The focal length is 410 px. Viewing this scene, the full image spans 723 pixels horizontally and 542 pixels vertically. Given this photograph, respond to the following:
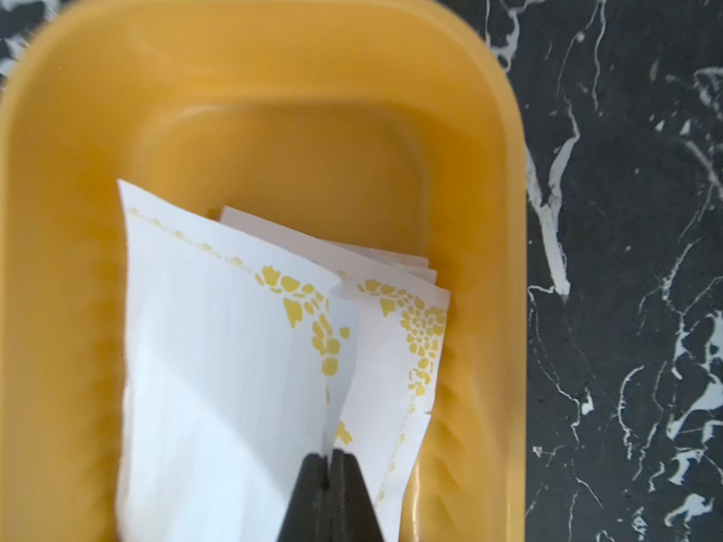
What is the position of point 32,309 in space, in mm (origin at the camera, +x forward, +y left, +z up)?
(126, 107, -12)

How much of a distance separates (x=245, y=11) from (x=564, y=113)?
0.15 metres

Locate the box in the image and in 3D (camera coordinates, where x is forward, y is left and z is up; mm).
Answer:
[245,34], at (129, 39, 74)

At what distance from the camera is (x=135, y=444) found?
153 millimetres

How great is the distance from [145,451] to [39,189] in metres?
0.10

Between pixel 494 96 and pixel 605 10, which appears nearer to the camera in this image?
pixel 494 96

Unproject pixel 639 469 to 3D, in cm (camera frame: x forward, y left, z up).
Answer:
(20.4, -12.7, -8.4)

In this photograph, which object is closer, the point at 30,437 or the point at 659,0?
the point at 30,437

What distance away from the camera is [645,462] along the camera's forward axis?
0.20m

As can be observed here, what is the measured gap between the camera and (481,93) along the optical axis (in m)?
0.13

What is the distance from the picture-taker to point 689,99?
0.645 ft

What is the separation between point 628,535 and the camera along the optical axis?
0.21 meters

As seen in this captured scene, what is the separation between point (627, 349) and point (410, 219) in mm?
117

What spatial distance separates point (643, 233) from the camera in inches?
7.81

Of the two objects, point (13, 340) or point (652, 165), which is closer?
point (13, 340)

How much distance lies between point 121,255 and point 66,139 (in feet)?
0.15

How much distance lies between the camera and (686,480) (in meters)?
0.21

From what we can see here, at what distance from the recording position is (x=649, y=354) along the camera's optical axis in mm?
202

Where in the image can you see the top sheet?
(221, 376)
